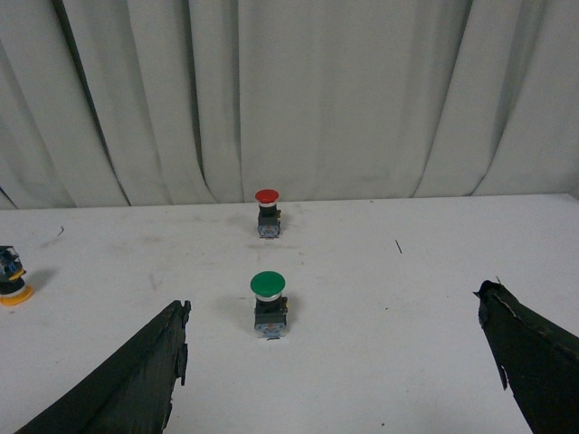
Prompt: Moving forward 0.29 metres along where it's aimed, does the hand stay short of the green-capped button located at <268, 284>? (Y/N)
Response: N

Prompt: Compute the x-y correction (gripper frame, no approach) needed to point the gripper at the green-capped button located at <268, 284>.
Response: left by 3.2 centimetres, then down by 18.4 centimetres

